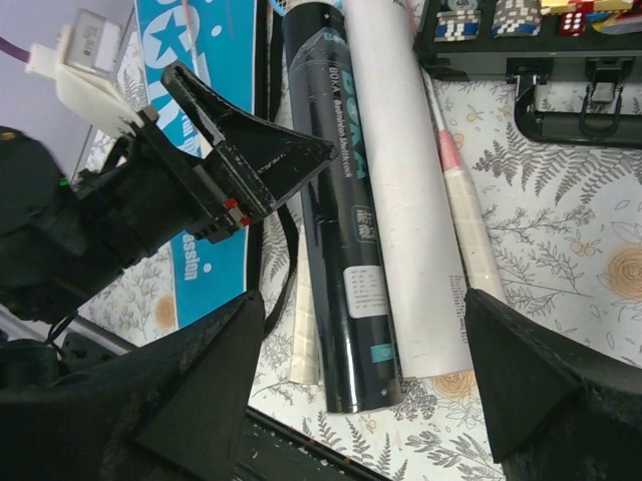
[request] If the goal is to get the white tube at pixel (424, 273) nearer the photo's vertical midline, should I tap its left or right side? Format: JSON
[reply] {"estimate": "right"}
[request] Which side, right or left, should the arm veer to deliberately nudge the white tube at pixel (424, 273)? Format: JSON
[reply] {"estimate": "right"}
